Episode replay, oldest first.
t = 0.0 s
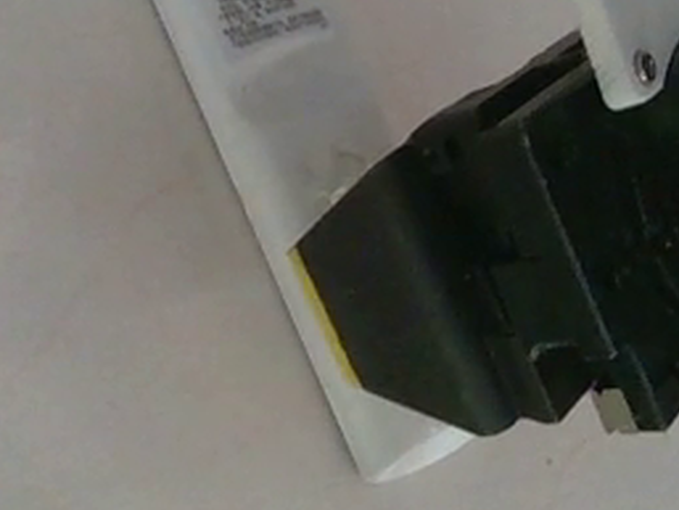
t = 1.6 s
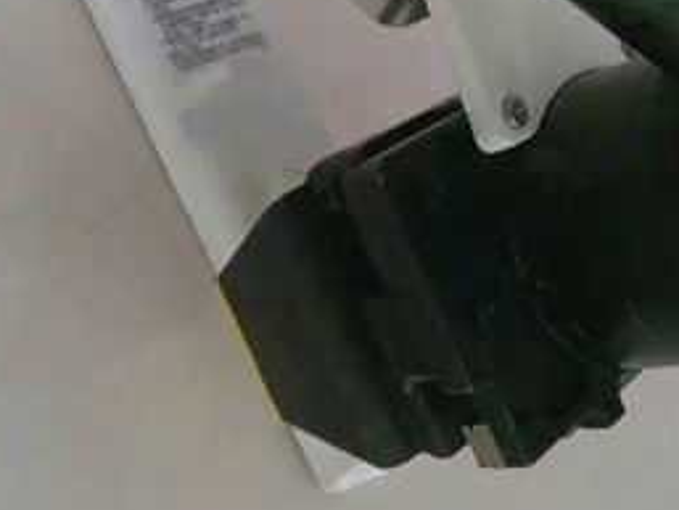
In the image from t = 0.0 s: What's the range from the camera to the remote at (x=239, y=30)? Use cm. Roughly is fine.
27
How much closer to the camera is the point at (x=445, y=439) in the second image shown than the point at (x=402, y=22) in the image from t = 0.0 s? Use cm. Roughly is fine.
12
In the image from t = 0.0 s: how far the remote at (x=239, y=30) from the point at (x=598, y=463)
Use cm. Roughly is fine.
17
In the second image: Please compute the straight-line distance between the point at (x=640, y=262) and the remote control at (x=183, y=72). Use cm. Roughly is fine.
15
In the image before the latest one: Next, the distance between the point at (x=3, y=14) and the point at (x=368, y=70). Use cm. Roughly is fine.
11
